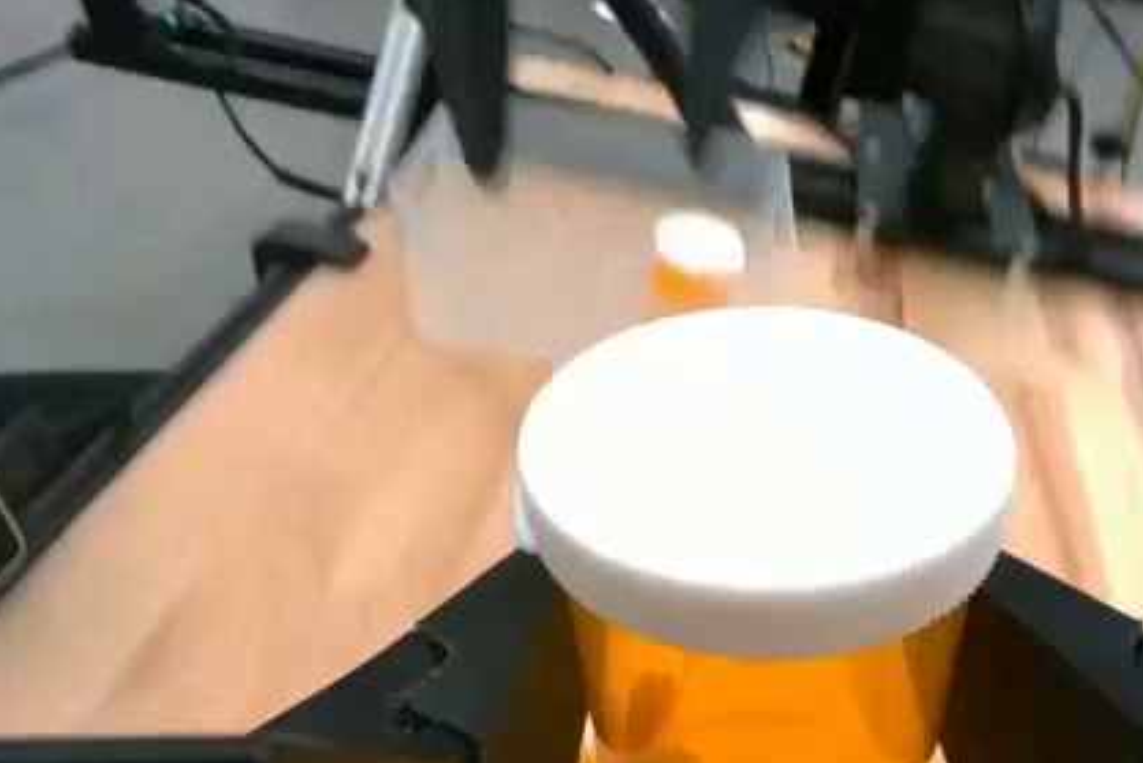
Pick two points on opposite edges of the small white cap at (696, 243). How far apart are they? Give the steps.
Physical span ≈ 4.4 cm
Endpoints: (654, 243), (742, 243)
Apparent span = 742 − 654 = 88 px
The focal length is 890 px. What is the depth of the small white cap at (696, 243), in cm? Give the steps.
Depth = focal length × physical span ÷ apparent span = 890 × 4.4 ÷ 88 = 44.5 cm
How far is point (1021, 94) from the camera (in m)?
0.54
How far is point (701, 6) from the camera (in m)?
0.19
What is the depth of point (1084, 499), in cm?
44.5
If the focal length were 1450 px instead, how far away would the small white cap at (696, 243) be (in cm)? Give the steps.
Depth = focal length × physical span ÷ apparent span = 1450 × 4.4 ÷ 88 = 72.5 cm
